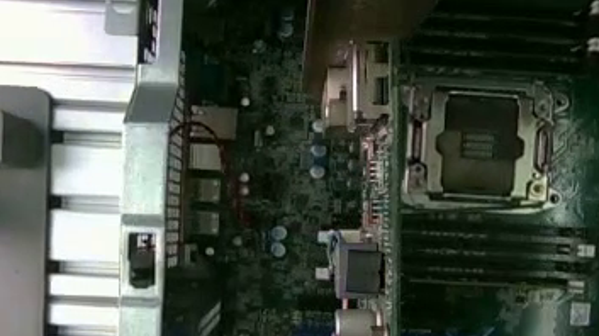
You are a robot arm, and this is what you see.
**In this image, is the CPU socket at [481, 136] narrower than 19 centimetres? Reply YES or NO.**
YES.

**Distance of the CPU socket at [481, 136] from the lens?**
Its depth is about 38.3 centimetres.

